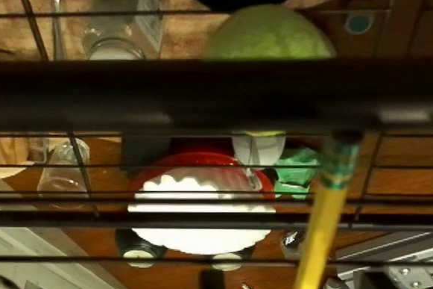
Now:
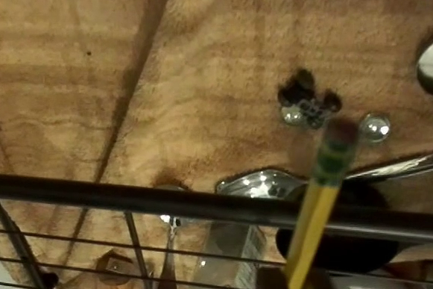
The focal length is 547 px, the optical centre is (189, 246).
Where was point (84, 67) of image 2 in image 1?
out of view
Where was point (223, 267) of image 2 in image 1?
[119, 17]
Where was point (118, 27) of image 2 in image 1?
out of view
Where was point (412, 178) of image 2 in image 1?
out of view
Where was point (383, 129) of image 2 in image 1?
out of view
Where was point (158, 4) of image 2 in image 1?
out of view
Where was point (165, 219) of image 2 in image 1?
out of view
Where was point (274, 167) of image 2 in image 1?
out of view
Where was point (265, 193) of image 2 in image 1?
out of view
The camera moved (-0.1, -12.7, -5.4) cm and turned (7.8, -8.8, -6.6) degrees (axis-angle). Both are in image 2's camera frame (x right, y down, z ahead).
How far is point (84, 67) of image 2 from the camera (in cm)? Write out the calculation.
In image 1: out of view, so can't triangulate
Depth ≈ 40.0 cm
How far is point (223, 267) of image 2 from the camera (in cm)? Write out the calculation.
In image 1: (119, 17)
Lens distortion: small
Corrected for the turn = (119, 17) rotated by (-7.8, 8.8, 6.6) degrees = (226, 100)
Disparity in y = 100 - 267 = -167 px
Pixels from centre = 100 - 246 = -146 px
Depth = (focal length * move down - pixels from centre * move ahead) / disparity = (547 * (-12.7) - (-146) * (-5.4)) / (-167) = (-6946.9 - 788.4) / (-167) = -7735.3 / (-167) = 46.3 cm
